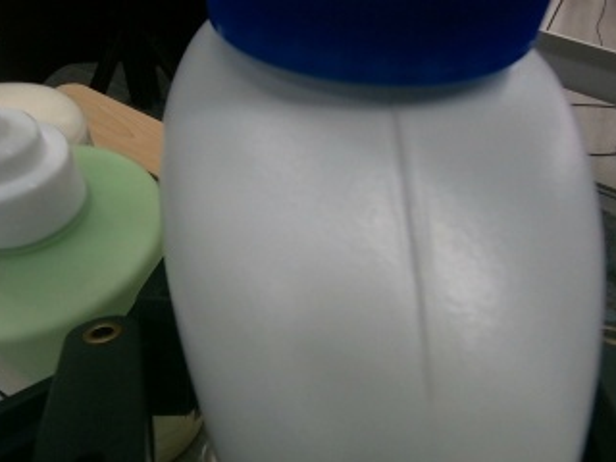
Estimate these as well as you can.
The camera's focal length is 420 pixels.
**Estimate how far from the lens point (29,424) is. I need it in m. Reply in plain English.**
From the lens, point (29,424) is about 0.07 m away.

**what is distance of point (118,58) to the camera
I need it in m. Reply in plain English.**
Measured from the camera, point (118,58) is 1.39 m away.

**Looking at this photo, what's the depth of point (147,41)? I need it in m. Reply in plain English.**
Measured from the camera, point (147,41) is 1.35 m away.

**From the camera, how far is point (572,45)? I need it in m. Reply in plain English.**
The photo places point (572,45) at a depth of 1.28 m.

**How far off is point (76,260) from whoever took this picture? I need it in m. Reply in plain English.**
From the viewpoint of this photo, point (76,260) is 0.12 m away.

